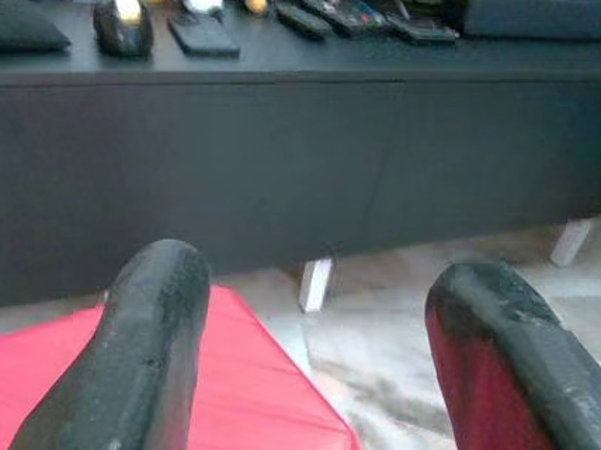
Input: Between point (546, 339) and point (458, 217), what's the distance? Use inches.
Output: 39.0
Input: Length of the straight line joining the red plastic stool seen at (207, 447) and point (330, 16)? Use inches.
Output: 29.7
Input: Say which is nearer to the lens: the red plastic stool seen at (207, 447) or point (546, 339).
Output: point (546, 339)
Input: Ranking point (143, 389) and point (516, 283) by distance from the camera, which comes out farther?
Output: point (516, 283)
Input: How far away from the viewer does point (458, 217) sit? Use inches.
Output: 40.6
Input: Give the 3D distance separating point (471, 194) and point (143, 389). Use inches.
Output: 39.3
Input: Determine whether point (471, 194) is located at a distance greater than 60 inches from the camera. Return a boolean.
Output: False
